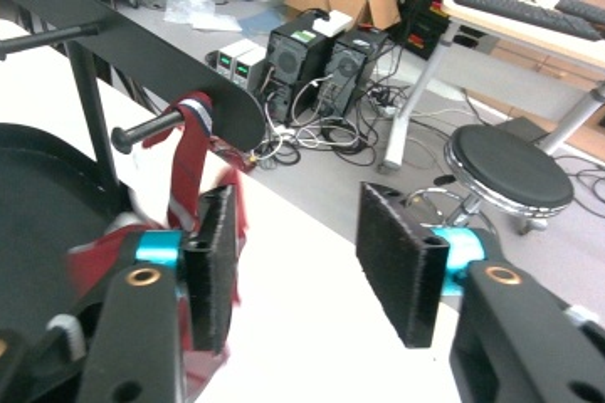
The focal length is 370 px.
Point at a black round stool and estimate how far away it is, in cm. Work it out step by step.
Position in the image: (510, 172)
Edge pixels: (452, 174), (569, 182)
Apparent span = sqrt((569 - 452)^2 + (182 - 174)^2) = 117 px
True span ≈ 29.9 cm
Distance from the camera = focal length * true span / apparent span = 370 * 29.9 / 117 = 94.6 cm
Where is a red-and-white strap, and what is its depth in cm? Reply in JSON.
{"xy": [185, 158], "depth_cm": 11.1}
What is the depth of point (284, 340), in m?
0.27
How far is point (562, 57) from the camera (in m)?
0.98
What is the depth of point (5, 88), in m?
0.40
